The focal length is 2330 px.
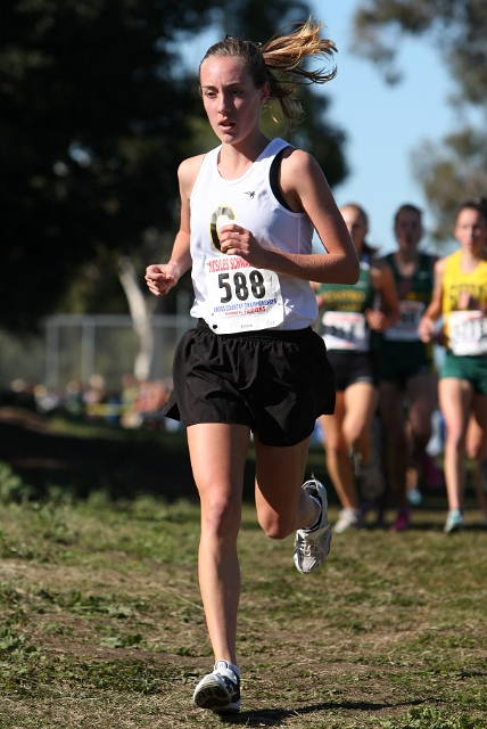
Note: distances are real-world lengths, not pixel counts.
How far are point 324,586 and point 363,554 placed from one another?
2206mm

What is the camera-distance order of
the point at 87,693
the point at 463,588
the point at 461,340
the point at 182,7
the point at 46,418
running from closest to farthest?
1. the point at 87,693
2. the point at 463,588
3. the point at 461,340
4. the point at 182,7
5. the point at 46,418

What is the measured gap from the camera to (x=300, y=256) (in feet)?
28.1

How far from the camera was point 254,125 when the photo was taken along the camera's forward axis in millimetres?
8875

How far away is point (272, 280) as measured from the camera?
880 cm

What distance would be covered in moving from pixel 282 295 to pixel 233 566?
3.48ft

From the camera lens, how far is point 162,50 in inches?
1188

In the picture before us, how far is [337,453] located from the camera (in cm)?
1792

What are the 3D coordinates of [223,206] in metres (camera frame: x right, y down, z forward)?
(-0.08, -0.60, 8.81)

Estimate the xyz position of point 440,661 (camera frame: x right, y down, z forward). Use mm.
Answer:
(836, 1256, 9859)

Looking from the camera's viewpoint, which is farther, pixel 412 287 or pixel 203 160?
pixel 412 287

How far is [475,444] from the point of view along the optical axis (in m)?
18.2

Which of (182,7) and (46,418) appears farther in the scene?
(46,418)

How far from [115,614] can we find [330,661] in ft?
5.53

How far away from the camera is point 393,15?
61156 mm

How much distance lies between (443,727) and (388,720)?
256 millimetres

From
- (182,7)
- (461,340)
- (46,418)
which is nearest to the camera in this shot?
(461,340)

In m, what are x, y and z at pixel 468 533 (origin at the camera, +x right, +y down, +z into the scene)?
(1.73, 1.30, 17.87)

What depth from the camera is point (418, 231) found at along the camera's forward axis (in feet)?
62.3

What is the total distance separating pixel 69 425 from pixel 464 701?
133 ft

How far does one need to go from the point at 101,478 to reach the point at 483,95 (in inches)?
1741

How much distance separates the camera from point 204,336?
8977 millimetres
